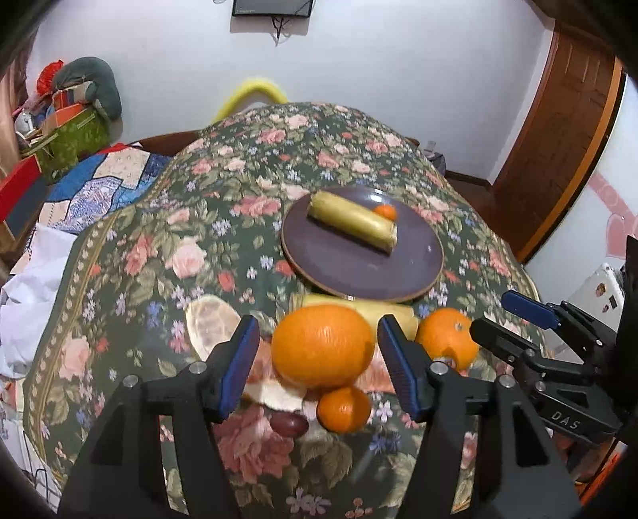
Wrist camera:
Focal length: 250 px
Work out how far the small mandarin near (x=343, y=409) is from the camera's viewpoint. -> 5.4 inches
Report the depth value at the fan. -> no fan in view
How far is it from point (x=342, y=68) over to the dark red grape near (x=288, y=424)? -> 60.6 inches
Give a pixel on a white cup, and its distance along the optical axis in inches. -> not in frame
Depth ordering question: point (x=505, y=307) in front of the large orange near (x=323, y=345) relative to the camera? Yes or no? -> no
